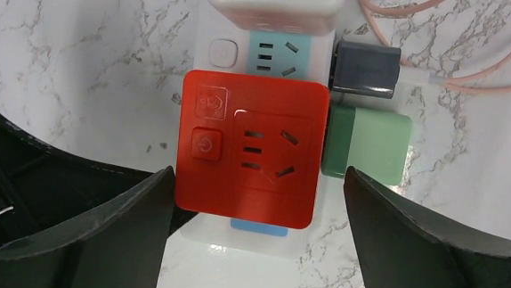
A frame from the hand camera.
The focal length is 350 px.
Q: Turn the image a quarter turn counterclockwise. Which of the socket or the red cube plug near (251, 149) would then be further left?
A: the red cube plug
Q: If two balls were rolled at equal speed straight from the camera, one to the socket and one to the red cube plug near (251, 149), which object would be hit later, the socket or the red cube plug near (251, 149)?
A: the socket
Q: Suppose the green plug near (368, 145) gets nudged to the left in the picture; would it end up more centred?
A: yes
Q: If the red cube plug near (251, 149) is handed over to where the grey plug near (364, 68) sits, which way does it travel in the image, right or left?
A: right
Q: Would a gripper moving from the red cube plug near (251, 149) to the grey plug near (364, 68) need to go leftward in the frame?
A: no
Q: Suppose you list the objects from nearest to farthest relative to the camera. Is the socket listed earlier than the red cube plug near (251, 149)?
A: no
